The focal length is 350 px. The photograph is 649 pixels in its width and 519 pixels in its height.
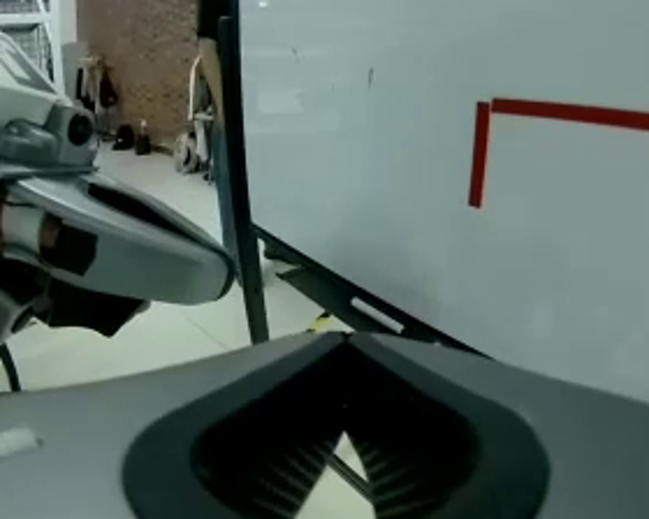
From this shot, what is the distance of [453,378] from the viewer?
0.282 ft

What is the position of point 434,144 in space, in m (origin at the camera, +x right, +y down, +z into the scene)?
(0.088, -0.089, 0.259)

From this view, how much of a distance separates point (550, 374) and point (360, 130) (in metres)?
0.269

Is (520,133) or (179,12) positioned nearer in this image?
(520,133)

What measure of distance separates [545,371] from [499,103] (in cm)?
21.6

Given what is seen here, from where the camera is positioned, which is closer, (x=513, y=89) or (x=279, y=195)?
(x=513, y=89)

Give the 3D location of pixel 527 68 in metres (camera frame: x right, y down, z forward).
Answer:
(0.132, -0.117, 0.180)

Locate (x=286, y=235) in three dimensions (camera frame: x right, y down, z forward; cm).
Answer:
(-5.3, -3.3, 48.7)

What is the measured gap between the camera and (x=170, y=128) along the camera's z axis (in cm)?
428.5

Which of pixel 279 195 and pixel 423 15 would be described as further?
pixel 279 195

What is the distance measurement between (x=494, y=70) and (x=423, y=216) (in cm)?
13.7

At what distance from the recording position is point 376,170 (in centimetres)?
31.6

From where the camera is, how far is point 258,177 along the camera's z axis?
0.494 metres

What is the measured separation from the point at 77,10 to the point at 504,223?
7.584 m

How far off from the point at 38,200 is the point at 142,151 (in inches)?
199.30

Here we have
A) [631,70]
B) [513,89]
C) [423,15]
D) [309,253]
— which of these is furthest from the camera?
[309,253]

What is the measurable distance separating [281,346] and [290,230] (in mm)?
370

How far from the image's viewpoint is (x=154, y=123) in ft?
14.452

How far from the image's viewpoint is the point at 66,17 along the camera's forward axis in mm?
4356

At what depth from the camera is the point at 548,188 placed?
0.673 ft

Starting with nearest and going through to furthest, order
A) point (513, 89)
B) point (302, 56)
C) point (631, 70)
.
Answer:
point (631, 70), point (513, 89), point (302, 56)

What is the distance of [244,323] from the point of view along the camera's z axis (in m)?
1.650

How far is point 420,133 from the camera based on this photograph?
26.4 centimetres
